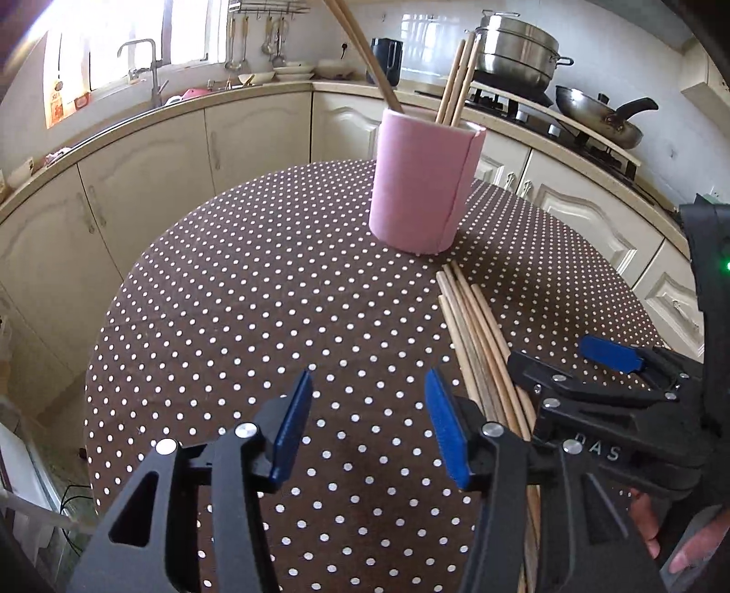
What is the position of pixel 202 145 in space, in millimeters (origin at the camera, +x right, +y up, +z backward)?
(-525, 506, -672)

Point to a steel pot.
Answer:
(515, 49)

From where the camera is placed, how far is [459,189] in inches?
7.54

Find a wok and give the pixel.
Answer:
[598,114]

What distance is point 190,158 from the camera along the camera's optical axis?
2.192ft

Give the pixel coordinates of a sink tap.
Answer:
(155, 80)

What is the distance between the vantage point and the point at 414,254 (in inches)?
9.11

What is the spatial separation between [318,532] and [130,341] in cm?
16.8

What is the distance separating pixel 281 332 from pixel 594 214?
723 millimetres

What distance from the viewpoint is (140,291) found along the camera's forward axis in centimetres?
17.2

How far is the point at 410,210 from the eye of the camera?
20.4cm

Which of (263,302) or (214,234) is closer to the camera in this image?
(263,302)

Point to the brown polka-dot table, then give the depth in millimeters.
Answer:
[273, 297], 184 millimeters

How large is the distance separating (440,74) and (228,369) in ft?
4.883

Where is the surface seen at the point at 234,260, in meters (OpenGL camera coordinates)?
(-0.107, 0.035, -0.205)

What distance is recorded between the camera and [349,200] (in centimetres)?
28.7

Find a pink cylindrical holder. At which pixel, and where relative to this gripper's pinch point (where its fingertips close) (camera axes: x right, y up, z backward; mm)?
(420, 182), offset (38, 122, -55)

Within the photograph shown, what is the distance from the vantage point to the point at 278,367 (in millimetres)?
149

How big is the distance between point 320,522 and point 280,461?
6.1cm

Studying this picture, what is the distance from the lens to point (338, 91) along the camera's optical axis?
0.774 meters

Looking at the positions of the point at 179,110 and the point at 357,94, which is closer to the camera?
the point at 179,110

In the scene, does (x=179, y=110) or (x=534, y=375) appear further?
(x=179, y=110)
